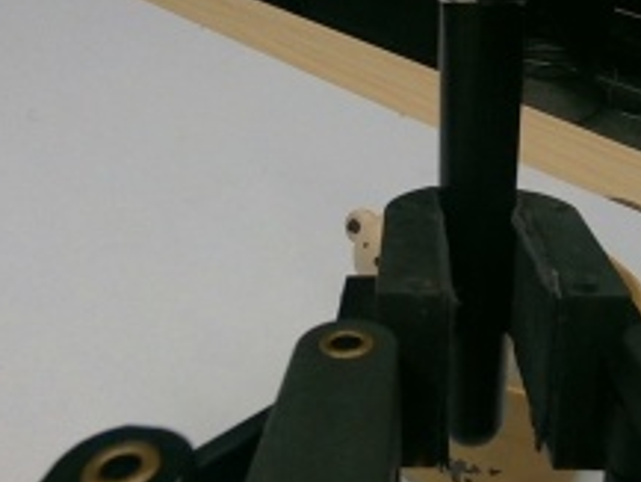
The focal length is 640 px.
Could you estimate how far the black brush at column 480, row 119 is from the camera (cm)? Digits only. 7
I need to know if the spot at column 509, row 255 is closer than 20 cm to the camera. Yes
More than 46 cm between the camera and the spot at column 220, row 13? Yes
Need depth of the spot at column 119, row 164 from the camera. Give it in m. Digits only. 0.37
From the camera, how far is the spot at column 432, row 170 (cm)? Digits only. 36
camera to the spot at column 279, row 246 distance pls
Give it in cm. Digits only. 31
